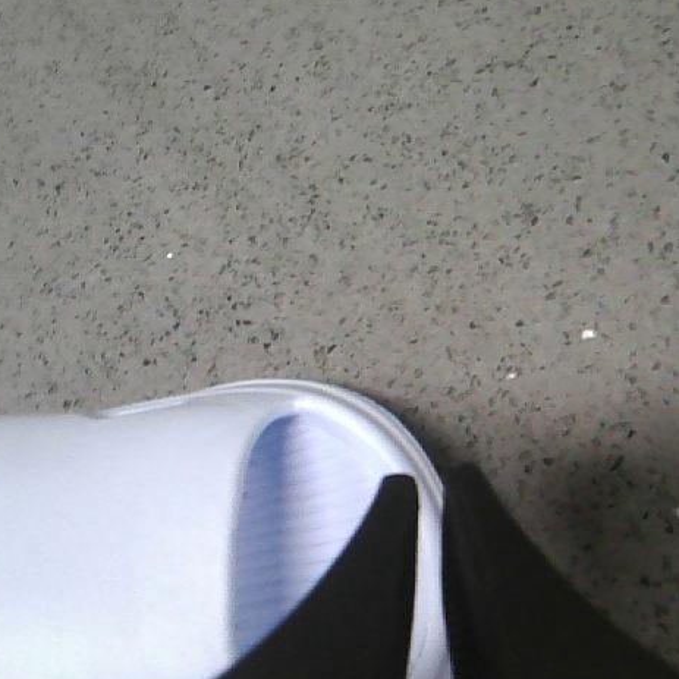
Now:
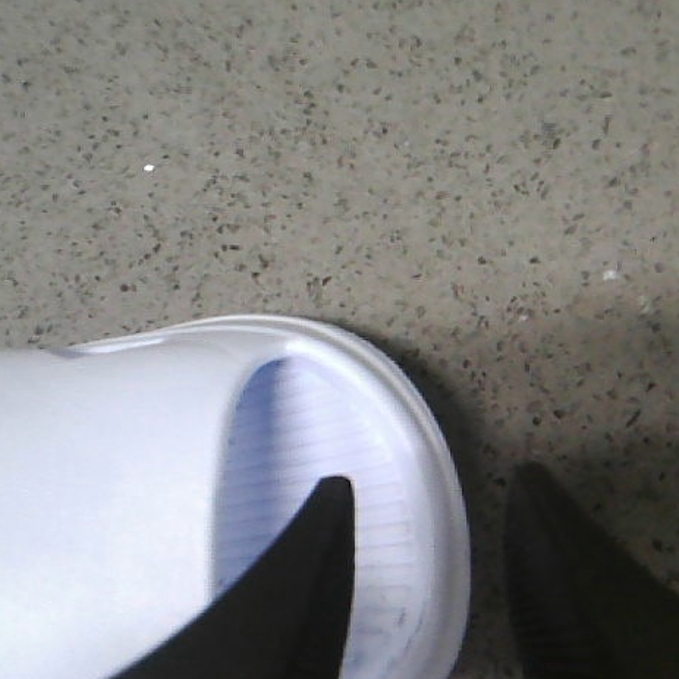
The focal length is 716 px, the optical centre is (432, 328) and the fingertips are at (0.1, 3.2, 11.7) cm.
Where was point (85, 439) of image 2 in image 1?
[112, 491]
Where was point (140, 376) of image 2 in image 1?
[162, 432]
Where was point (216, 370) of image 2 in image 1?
[231, 425]
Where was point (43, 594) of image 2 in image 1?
[69, 638]
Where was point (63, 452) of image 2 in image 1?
[91, 503]
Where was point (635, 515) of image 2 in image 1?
[623, 553]
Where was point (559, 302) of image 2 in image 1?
[544, 360]
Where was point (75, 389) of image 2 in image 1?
[103, 447]
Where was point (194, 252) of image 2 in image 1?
[210, 328]
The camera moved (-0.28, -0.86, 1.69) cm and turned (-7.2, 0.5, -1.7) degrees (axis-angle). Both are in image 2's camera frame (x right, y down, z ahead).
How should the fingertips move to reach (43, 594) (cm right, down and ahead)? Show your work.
Same point in image 1: (69, 638)
Lens distortion: small
Corrected for the turn = (69, 638) rotated by (7.2, -0.5, 1.7) degrees = (70, 527)
Shift in y = 527 - 594 = -67 px
Pixels from centre = 527 - 328 = 199 px
Depth = (focal length × move down - pixels from centre × move ahead) / shift = (716 × (-0.86) - 199 × 1.69) / (-67) = (-615.76 - 336.31) / (-67) = -952.07 / (-67) = 14.2 cm
Right of the camera = (x - centre x) × depth / focal length = (43 - 432) × 14.2 / 716 = -7.7 cm
Down from the camera = (y - centre y) × depth / focal length = (594 - 328) × 14.2 / 716 = 5.3 cm
Offset = (right, down, depth) - fingertips = (-7.7, 5.3, 14.2) - (0.1, 3.2, 11.7) = (-7.8, 2.1, 2.5) cm
Between the fingers? no
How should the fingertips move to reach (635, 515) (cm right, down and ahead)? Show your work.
Same point in image 1: (623, 553)
Lens distortion: small
Corrected for the turn = (623, 553) rotated by (7.2, -0.5, 1.7) degrees = (605, 462)
Shift in y = 462 - 515 = -53 px
Pixels from centre = 462 - 328 = 134 px
Depth = (focal length × move down - pixels from centre × move ahead) / shift = (716 × (-0.86) - 134 × 1.69) / (-53) = (-615.76 - 226.46) / (-53) = -842.22 / (-53) = 15.9 cm
Right of the camera = (x - centre x) × depth / focal length = (635 - 432) × 15.9 / 716 = 4.5 cm
Down from the camera = (y - centre y) × depth / focal length = (515 - 328) × 15.9 / 716 = 4.2 cm
Offset = (right, down, depth) - fingertips = (4.5, 4.2, 15.9) - (0.1, 3.2, 11.7) = (4.4, 1.0, 4.2) cm
Between the fingers? no
